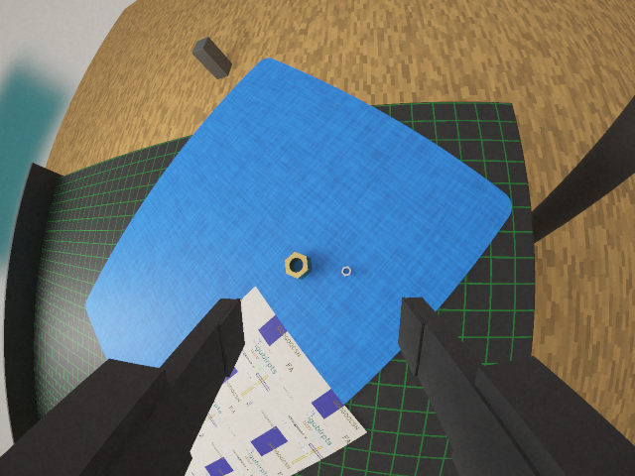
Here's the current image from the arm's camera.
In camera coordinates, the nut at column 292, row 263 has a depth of 335 mm.
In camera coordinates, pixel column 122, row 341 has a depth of 416 mm.
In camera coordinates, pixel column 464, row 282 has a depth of 278 mm.
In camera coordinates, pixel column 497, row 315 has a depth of 258 mm.
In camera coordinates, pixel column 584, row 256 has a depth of 929 mm.
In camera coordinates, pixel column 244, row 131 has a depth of 415 mm.
